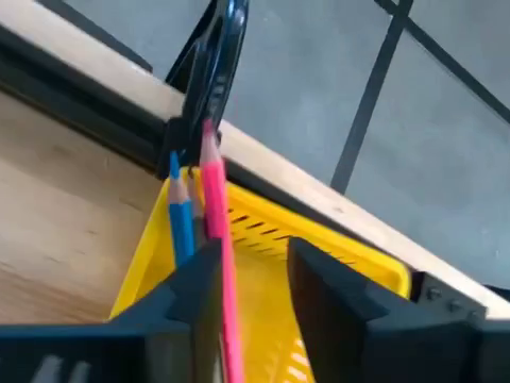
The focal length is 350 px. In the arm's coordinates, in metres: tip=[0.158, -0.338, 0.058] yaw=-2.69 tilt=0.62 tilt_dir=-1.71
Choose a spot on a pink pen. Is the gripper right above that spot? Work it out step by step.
Pink pen: pixel (218, 228)
Going straight down, the gripper lands at: (197, 247)
Offset right in the image ≈ -0.009 m (as if seen from straight overhead; perspective puts the point's pixel right of the landing spot)
Offset up in the image ≈ 0.008 m
Image right, in the arm's axes = (cos(yaw), sin(yaw)) = (cos(-2.69), sin(-2.69)) = (-0.900, -0.436)
Image up, in the arm's axes = (-sin(yaw), cos(yaw)) = (0.436, -0.900)
Move = offset right * image right + offset up * image up = -0.009 * (-0.900, -0.436) + 0.008 * (0.436, -0.900) = (0.012, -0.003) m
New position = tip + move = (0.158, -0.338) + (0.012, -0.003) = (0.170, -0.341) m
Length of the move = sqrt(0.012^2 + (-0.003)^2) = 0.012 m
Lined up (within 0.02 m)? 0.012 < 0.02, so yes
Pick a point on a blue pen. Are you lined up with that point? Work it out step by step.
Blue pen: pixel (181, 217)
Going straight down, the gripper lands at: (197, 247)
Offset right in the image ≈ -0.022 m
Offset up in the image ≈ 0.010 m
Image right, in the arm's axes = (cos(yaw), sin(yaw)) = (cos(-2.69), sin(-2.69)) = (-0.900, -0.436)
Image up, in the arm's axes = (-sin(yaw), cos(yaw)) = (0.436, -0.900)
Move = offset right * image right + offset up * image up = -0.022 * (-0.900, -0.436) + 0.010 * (0.436, -0.900) = (0.024, 0.001) m
New position = tip + move = (0.158, -0.338) + (0.024, 0.001) = (0.182, -0.337) m
Length of the move = sqrt(0.024^2 + 0.001^2) = 0.024 m
Lined up (within 0.02 m)? 0.024 >= 0.02, so no
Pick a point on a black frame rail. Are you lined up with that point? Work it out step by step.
Black frame rail: pixel (31, 101)
Going straight down, the gripper lands at: (197, 247)
Offset right in the image ≈ -0.078 m
Offset up in the image ≈ 0.063 m
Image right, in the arm's axes = (cos(yaw), sin(yaw)) = (cos(-2.69), sin(-2.69)) = (-0.900, -0.436)
Image up, in the arm's axes = (-sin(yaw), cos(yaw)) = (0.436, -0.900)
Move = offset right * image right + offset up * image up = -0.078 * (-0.900, -0.436) + 0.063 * (0.436, -0.900) = (0.098, -0.023) m
New position = tip + move = (0.158, -0.338) + (0.098, -0.023) = (0.256, -0.361) m
Length of the move = sqrt(0.098^2 + (-0.023)^2) = 0.101 m
Lined up (within 0.02 m)? 0.101 >= 0.02, so no
